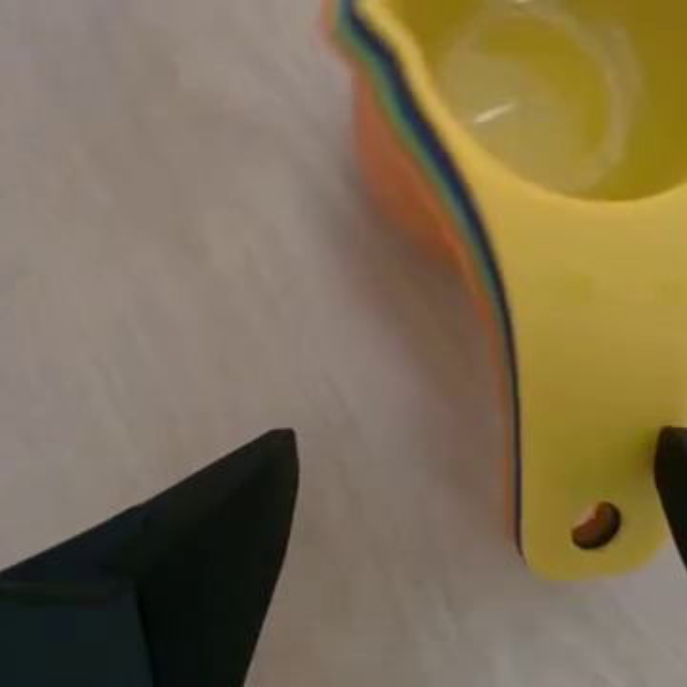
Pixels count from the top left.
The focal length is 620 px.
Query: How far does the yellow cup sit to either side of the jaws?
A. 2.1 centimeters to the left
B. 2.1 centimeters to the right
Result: B
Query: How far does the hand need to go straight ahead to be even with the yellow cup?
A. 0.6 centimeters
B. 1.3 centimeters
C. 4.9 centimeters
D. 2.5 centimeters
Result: C
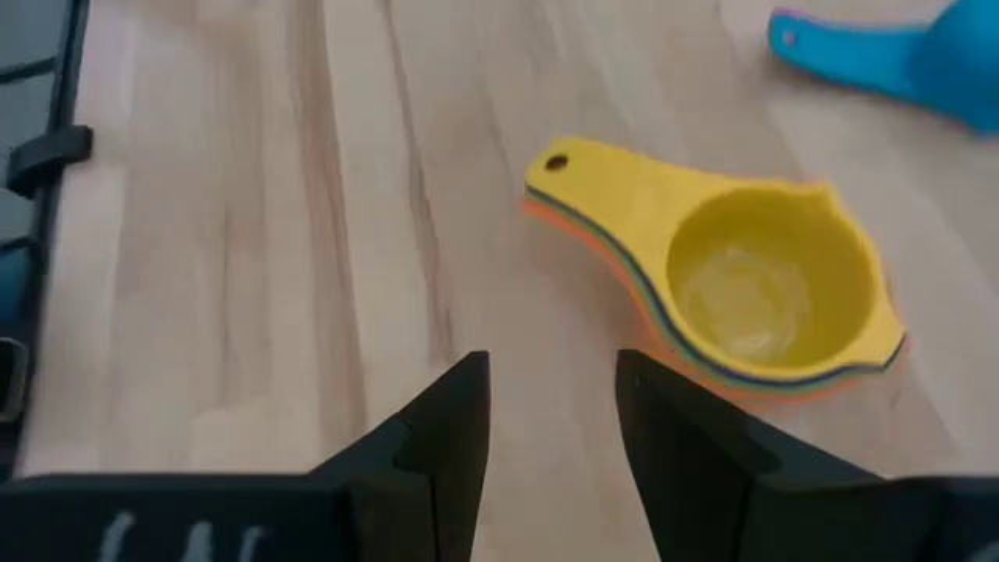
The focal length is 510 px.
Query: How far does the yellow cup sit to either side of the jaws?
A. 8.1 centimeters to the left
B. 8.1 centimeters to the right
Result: B
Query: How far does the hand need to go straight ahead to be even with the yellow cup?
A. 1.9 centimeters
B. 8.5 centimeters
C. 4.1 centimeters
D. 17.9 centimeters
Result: B
